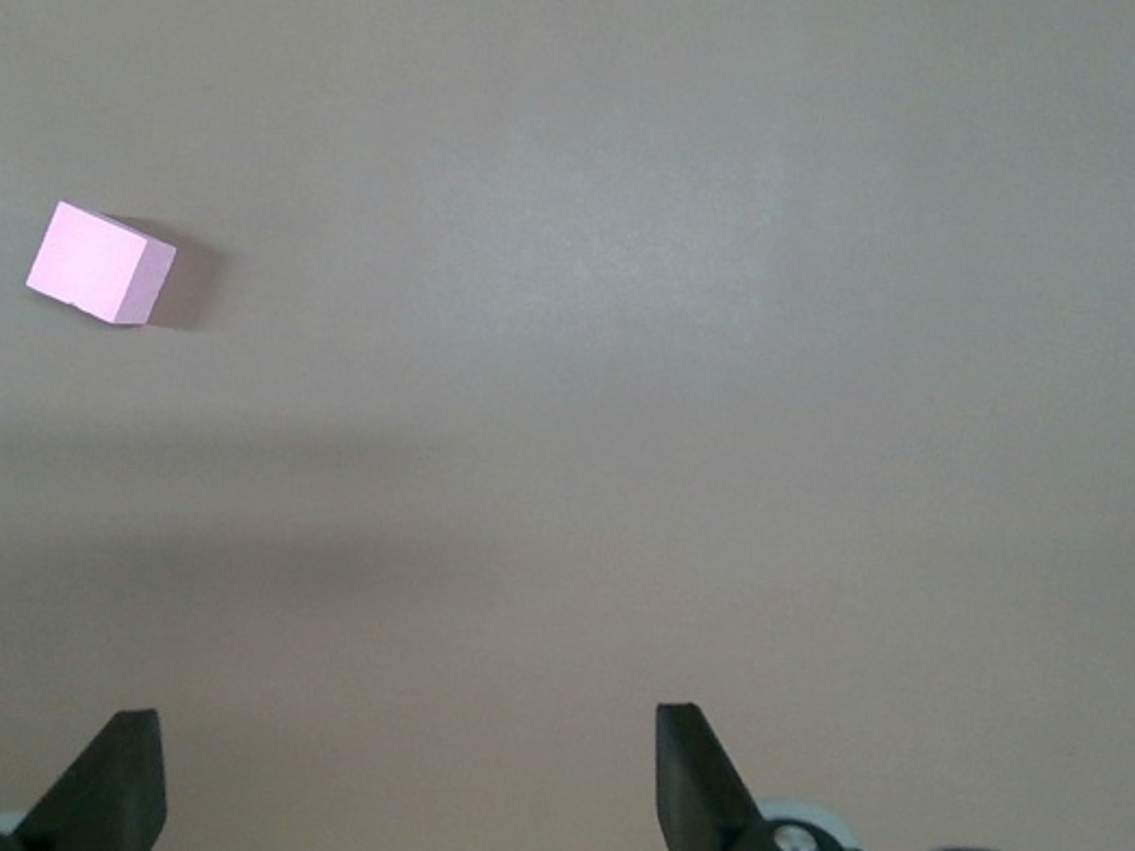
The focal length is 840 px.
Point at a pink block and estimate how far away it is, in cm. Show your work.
Pixel: (98, 265)
Endpoints: (82, 309), (118, 225)
Apparent size = sqrt((118 - 82)**2 + (309 - 225)**2) = 91 px
Real size ~ 5.9 cm
Depth = focal length * real size / apparent size = 840 * 5.9 / 91 = 54.5 cm
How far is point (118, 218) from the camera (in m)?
0.59
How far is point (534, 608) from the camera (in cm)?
62.7
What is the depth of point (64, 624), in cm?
62.9
